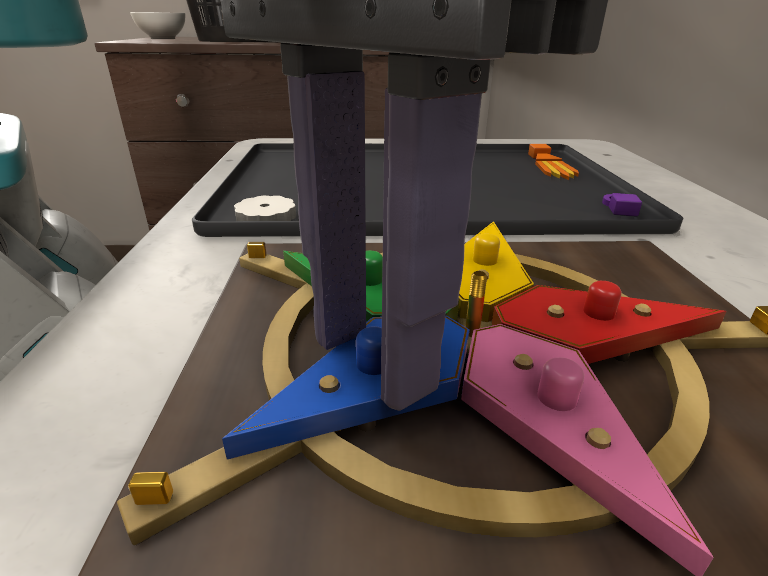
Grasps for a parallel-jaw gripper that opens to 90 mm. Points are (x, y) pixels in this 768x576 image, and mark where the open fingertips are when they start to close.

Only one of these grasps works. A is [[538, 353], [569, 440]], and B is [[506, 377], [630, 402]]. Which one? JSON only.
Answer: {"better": "A", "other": "blocked"}

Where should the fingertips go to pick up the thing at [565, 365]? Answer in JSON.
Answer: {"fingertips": [[540, 350], [577, 445]]}

